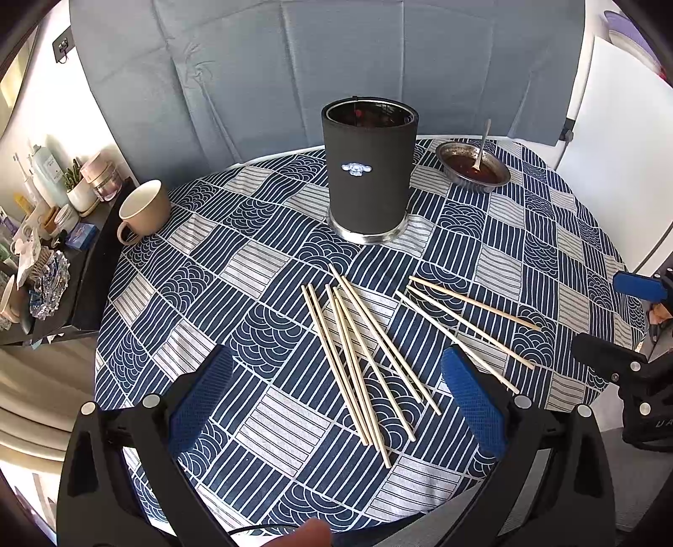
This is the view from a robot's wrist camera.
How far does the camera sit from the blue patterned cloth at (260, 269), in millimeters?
The camera is 328 millimeters from the blue patterned cloth at (260, 269).
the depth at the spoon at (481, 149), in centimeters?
Its depth is about 41.3 centimeters.
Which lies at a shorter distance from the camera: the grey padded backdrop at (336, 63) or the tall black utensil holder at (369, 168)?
It's the tall black utensil holder.
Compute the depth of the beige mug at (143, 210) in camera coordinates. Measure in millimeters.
Somewhere near 332 millimeters.
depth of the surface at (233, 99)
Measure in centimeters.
The depth is 35.9 centimeters.
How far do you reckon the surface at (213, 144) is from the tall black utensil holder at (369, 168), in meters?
Straight line: 0.355 meters.
